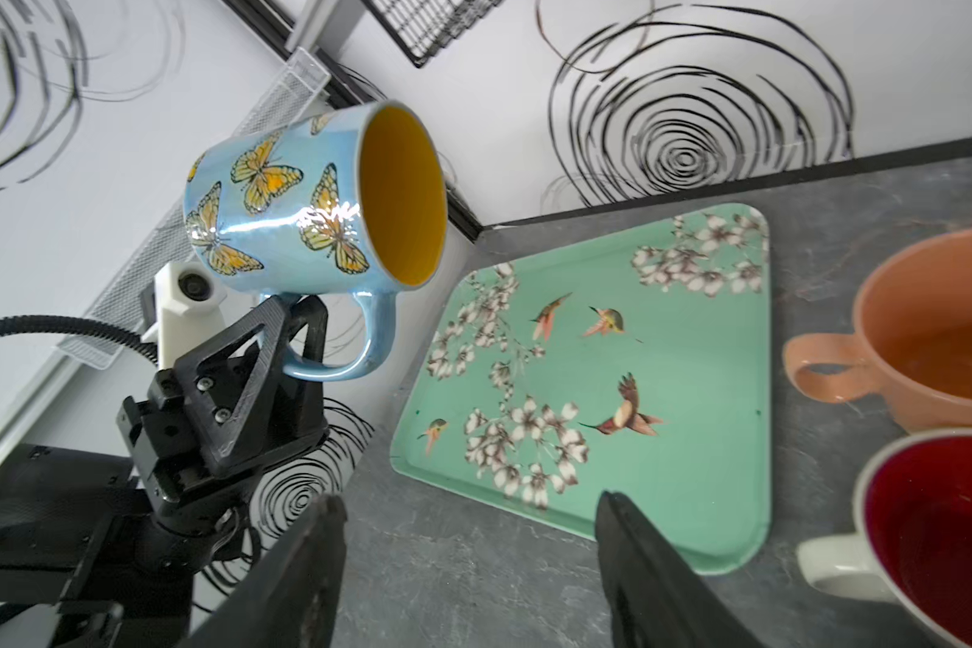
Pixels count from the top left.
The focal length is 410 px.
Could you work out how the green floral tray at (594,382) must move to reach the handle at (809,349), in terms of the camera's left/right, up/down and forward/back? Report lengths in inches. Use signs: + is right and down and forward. +2.5, -2.4, -7.3
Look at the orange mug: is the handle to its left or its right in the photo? left
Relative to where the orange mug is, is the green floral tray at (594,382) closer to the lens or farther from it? farther
